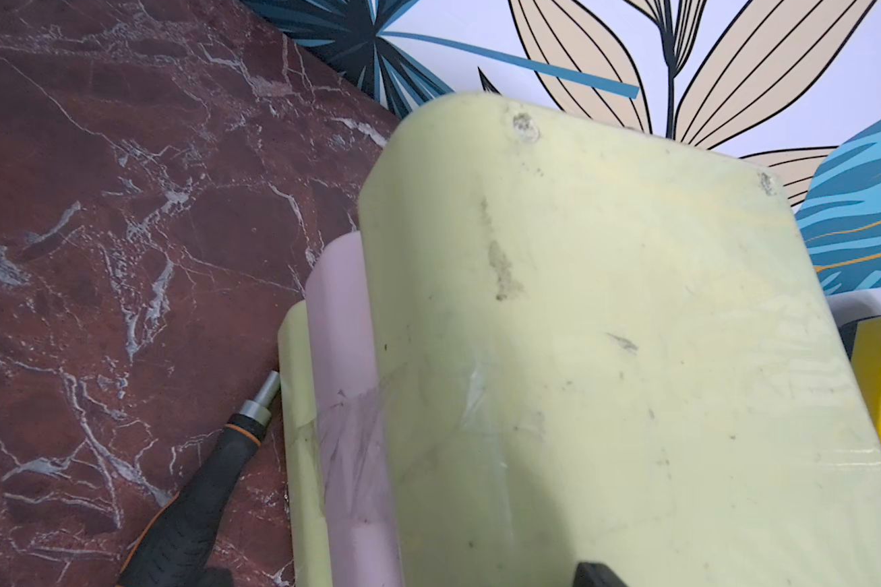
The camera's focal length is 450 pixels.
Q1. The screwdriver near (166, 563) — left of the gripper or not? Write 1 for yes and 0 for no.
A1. 1

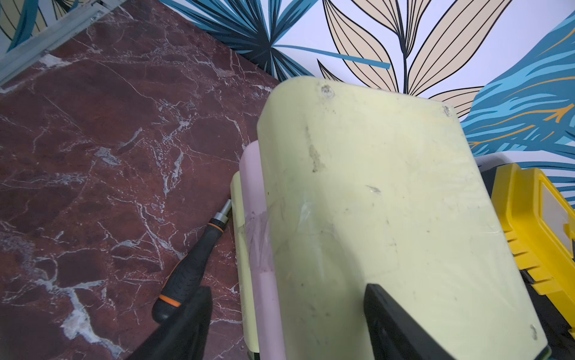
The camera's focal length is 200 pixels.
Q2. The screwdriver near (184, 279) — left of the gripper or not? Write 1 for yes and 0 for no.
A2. 1

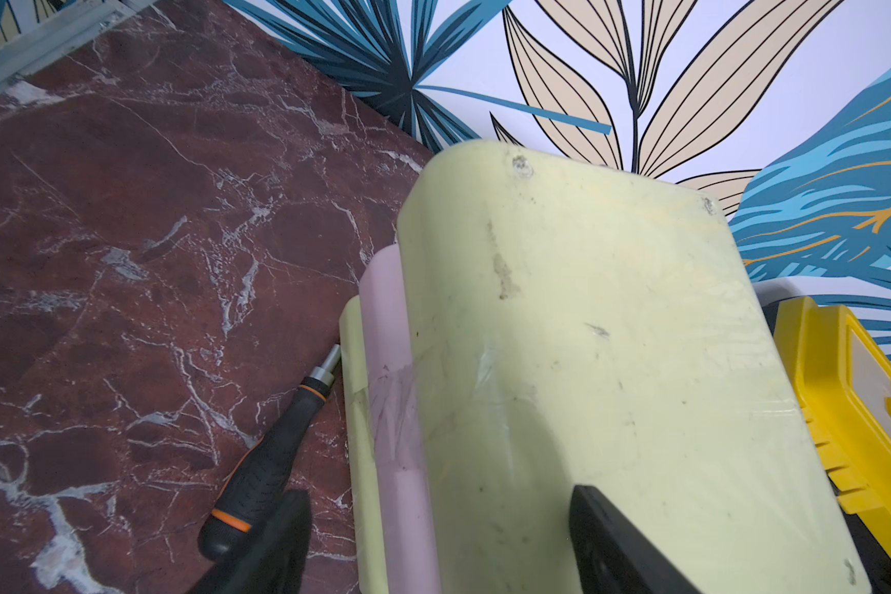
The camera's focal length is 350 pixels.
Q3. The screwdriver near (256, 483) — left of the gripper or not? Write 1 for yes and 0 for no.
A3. 1

